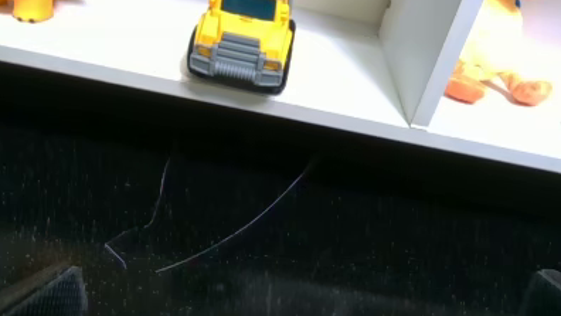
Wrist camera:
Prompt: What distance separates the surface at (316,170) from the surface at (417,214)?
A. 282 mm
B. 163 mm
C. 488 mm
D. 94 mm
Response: D.

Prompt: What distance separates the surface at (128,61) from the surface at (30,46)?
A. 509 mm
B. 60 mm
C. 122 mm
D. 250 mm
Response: B.

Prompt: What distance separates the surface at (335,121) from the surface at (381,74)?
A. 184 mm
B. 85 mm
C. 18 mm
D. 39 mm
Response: B.

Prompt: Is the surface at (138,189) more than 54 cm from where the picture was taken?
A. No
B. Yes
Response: A.

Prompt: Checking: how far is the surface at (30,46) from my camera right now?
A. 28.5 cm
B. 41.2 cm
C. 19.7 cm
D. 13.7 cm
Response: A.

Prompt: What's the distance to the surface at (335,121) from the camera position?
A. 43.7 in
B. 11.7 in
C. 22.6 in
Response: B.

